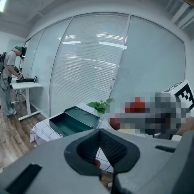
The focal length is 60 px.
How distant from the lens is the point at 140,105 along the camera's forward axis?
5.21 inches

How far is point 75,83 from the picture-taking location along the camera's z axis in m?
0.907

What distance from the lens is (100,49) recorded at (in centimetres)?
72.8

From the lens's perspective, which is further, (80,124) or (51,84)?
(51,84)

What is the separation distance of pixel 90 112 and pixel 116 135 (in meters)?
0.620

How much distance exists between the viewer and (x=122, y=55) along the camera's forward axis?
0.670m

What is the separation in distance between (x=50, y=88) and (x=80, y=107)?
2.820ft

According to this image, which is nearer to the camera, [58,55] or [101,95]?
[101,95]

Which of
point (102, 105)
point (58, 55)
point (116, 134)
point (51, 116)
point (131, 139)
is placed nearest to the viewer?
point (131, 139)

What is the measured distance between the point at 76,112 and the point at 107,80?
21.09 inches

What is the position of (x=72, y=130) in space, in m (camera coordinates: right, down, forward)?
(-0.157, 0.216, 0.358)

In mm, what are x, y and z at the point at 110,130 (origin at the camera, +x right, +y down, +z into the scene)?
(22, 58, 97)

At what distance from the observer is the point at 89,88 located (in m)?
0.857

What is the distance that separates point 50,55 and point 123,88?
4.866ft

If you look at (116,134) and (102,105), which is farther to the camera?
(102,105)

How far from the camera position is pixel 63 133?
275 mm

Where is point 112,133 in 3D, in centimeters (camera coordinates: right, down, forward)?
(2.4, 5.5, 8.5)

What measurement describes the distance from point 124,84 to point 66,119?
718 mm

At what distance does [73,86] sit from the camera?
0.923 m

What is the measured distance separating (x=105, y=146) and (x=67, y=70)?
43.21 inches

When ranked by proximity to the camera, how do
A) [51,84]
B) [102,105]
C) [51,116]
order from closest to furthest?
1. [102,105]
2. [51,84]
3. [51,116]

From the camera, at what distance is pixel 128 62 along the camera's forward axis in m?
0.665

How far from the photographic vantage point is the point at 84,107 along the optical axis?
0.742 metres
